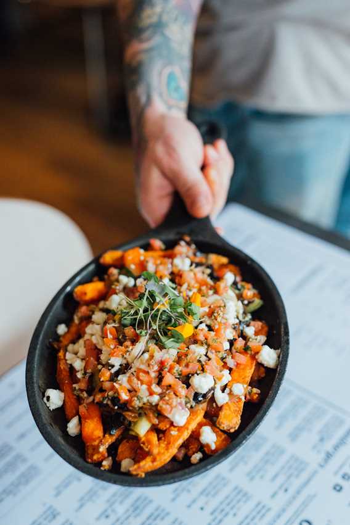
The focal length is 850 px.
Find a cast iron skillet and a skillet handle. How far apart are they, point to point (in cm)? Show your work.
Cast iron skillet: pixel (65, 312), depth ≈ 76.4 cm
Skillet handle: pixel (179, 206), depth ≈ 86.4 cm
Offset across the image ≈ 14.5 cm
Depth offset = 86.4 - 76.4 = 10.0 cm
Distance = √(offset across the image² + depth offset²) = √(14.5² + 10.0²) = 17.6 cm
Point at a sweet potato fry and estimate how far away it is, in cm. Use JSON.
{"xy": [236, 401], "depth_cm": 68.0}
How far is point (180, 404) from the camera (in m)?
0.656
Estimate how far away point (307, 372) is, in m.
0.845
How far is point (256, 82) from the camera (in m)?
1.158
